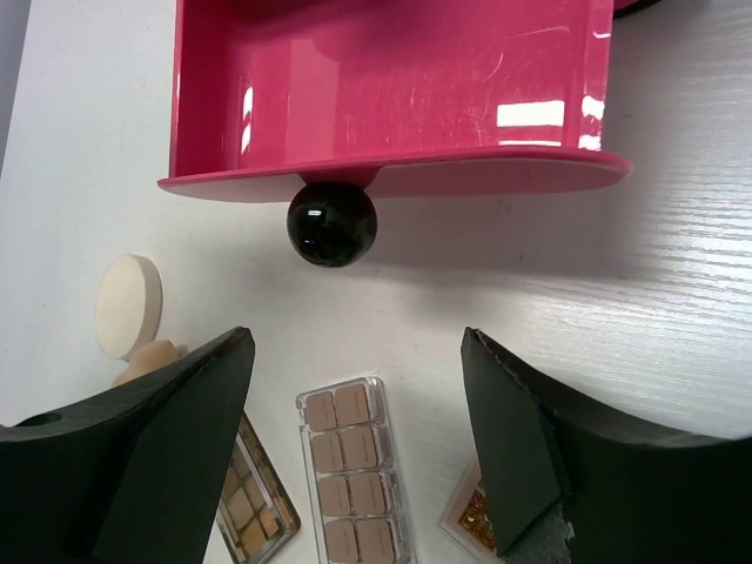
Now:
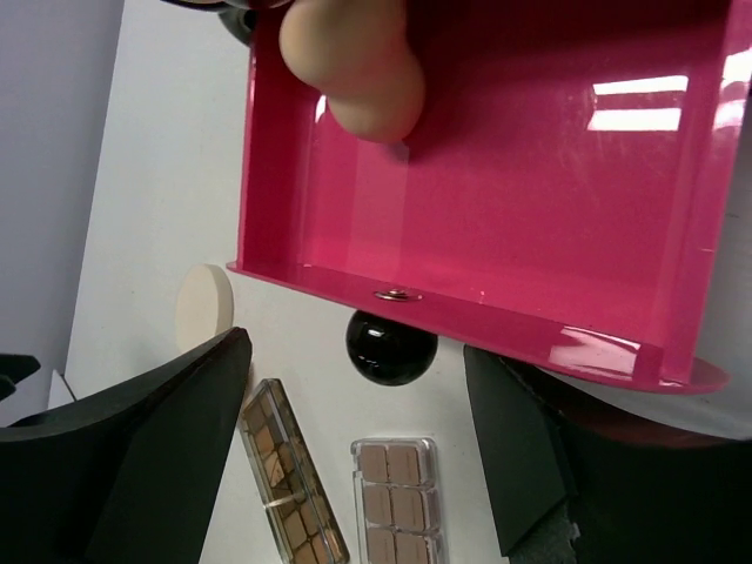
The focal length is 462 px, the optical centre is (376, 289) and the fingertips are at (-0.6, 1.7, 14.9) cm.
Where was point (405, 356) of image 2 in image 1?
[344, 235]
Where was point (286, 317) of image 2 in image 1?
[220, 293]
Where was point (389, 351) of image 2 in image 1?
[330, 231]
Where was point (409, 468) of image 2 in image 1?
[358, 406]
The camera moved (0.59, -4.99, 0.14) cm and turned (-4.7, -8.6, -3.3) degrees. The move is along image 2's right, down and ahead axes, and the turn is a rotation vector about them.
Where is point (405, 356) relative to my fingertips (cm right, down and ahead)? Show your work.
Same point in image 1: (344, 235)
Lens distortion: small
Without the rotation = (344, 235) rotated by (4.7, 8.6, 3.3) degrees = (418, 196)
Disparity in y = 196 - 356 = -160 px
Pixels from centre = 196 - 289 = -93 px
Depth = (focal length * move down - pixels from centre * move ahead) / disparity = (462 * (-4.99) - (-93) * 0.14) / (-160) = (-2305.38 - (-13.02)) / (-160) = -2292.36 / (-160) = 14.3 cm
Right of the camera = (x - centre x) * depth / focal length = (405 - 376) * 14.3 / 462 = 0.9 cm
Down from the camera = (y - centre y) * depth / focal length = (356 - 289) * 14.3 / 462 = 2.1 cm
Offset = (right, down, depth) - fingertips = (0.9, 2.1, 14.3) - (-0.6, 1.7, 14.9) = (1.5, 0.4, -0.6) cm
Between the fingers? yes
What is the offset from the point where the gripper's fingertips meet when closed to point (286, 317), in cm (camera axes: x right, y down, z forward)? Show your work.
Same point in image 1: (220, 293)
Lens distortion: small
Without the rotation = (220, 293) rotated by (4.7, 8.6, 3.3) degrees = (295, 249)
Disparity in y = 249 - 317 = -68 px
Pixels from centre = 249 - 289 = -40 px
Depth = (focal length * move down - pixels from centre * move ahead) / disparity = (462 * (-4.99) - (-40) * 0.14) / (-68) = (-2305.38 - (-5.6)) / (-68) = -2299.78 / (-68) = 33.8 cm
Right of the camera = (x - centre x) * depth / focal length = (286 - 376) * 33.8 / 462 = -6.6 cm
Down from the camera = (y - centre y) * depth / focal length = (317 - 289) * 33.8 / 462 = 2.0 cm
Offset = (right, down, depth) - fingertips = (-6.6, 2.0, 33.8) - (-0.6, 1.7, 14.9) = (-6.0, 0.3, 18.9) cm
Between the fingers? no
